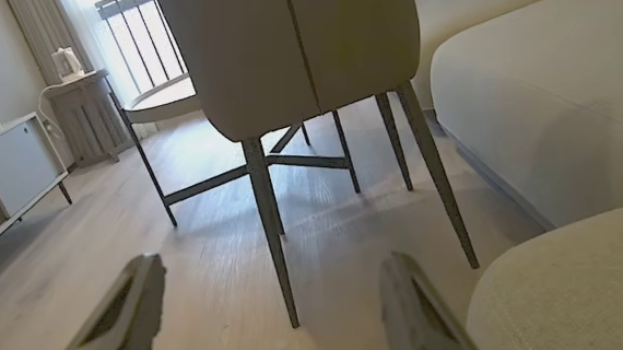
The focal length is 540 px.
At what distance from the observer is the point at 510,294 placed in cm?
47.3

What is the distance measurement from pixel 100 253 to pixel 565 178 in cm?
168.2

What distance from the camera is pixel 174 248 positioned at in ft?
5.855

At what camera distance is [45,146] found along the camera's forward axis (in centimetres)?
285.4

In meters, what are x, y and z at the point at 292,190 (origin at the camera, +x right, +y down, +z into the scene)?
(-0.069, 0.057, 1.868)

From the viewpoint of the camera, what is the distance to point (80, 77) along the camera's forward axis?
3550 mm

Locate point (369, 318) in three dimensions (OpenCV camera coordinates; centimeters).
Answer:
(11.4, 28.6, 107.5)

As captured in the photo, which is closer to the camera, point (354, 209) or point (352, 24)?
point (352, 24)

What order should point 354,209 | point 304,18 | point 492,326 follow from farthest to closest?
point 354,209, point 304,18, point 492,326

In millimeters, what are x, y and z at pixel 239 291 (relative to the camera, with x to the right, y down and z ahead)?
(-183, 297, 1355)

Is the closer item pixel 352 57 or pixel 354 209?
pixel 352 57

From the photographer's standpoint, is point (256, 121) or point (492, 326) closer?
point (492, 326)

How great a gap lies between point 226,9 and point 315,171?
114.2cm

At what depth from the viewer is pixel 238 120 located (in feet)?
3.282

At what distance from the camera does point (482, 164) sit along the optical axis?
139.5 cm

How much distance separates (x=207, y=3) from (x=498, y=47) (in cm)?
68.6

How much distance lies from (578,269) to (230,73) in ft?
2.167

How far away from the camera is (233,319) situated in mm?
1246

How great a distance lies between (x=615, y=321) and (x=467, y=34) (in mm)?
1255

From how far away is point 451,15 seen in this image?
178.9 centimetres

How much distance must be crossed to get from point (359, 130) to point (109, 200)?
136.0 cm

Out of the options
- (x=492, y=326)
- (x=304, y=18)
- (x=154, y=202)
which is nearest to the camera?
(x=492, y=326)

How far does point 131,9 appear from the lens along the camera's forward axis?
395.5cm
